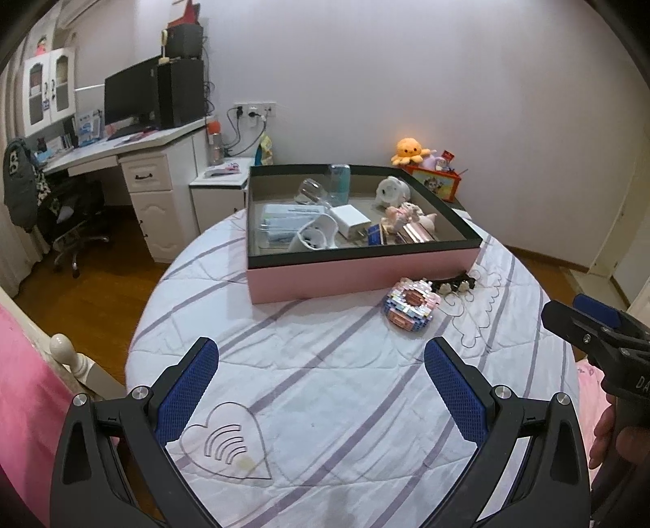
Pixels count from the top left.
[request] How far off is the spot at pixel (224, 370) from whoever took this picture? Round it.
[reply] 18 cm.
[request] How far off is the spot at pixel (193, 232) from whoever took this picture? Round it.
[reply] 125 cm.
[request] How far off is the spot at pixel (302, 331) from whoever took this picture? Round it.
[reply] 22 cm.
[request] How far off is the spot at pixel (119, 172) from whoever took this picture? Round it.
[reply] 141 cm.
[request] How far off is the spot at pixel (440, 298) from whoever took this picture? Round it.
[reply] 27 cm.
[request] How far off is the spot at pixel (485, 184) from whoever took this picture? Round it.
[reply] 134 cm.
